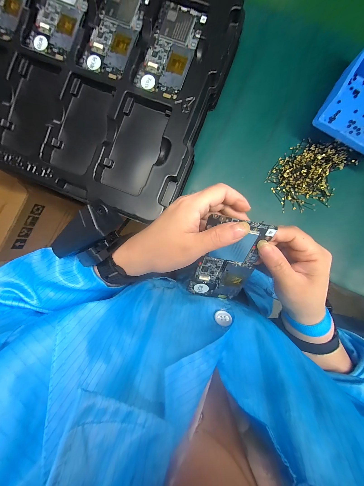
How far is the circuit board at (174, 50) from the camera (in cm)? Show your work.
Opposite edges: (186, 7), (155, 92)
Real size ≈ 12.7 cm
Size in the image = sqrt((186 - 155)^2 + (92 - 7)^2) = 90 px
Focal length ≈ 170 px
Depth = focal length * real size / size in the image = 170 * 12.7 / 90 = 24.0 cm
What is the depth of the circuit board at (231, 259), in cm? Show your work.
Opposite edges: (248, 221), (226, 298)
Real size ≈ 9.4 cm
Size in the image = sqrt((248 - 226)^2 + (298 - 221)^2) = 80 px
Depth = focal length * real size / size in the image = 170 * 9.4 / 80 = 20.0 cm
